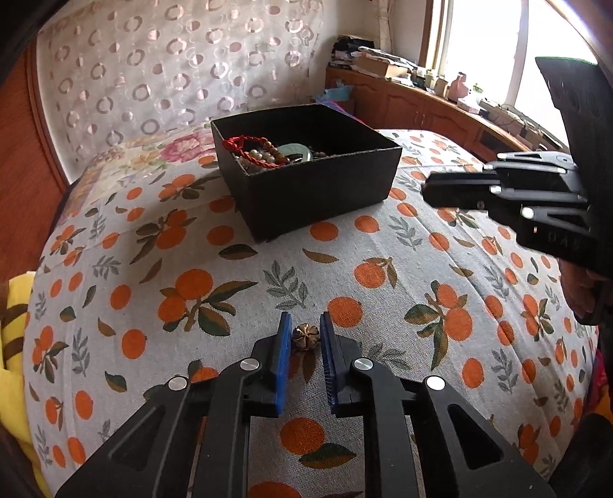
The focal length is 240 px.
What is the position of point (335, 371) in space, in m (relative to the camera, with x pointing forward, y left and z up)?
(0.077, -0.010, -0.039)

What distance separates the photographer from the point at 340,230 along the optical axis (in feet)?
0.584

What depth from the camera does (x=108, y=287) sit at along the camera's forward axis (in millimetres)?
134

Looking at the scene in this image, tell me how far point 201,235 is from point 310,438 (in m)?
0.155

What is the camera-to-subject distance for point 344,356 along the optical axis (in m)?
0.084

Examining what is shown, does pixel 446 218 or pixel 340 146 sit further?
pixel 340 146

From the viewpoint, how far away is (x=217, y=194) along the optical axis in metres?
0.201

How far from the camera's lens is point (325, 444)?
0.295 ft

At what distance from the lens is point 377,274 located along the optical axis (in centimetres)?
15.5

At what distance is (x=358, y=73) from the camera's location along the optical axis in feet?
4.527

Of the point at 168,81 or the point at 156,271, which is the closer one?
the point at 156,271

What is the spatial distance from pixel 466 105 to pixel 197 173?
145.9cm

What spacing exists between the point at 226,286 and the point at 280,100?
83.47 inches

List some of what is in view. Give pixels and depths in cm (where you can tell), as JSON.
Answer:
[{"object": "small gold flower-shaped earring", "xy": [305, 337], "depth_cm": 12.0}, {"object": "wooden cabinet", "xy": [421, 104], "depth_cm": 108.3}, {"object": "black jewelry box", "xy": [306, 184], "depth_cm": 14.6}, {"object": "patterned curtain", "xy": [153, 77]}, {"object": "bedspread", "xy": [191, 291], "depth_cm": 13.9}]

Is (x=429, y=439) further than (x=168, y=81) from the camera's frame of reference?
No

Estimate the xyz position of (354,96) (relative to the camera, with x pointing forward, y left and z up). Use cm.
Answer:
(153.8, -38.8, 132.9)

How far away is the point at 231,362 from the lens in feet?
0.374

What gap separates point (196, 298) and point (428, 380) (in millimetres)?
133
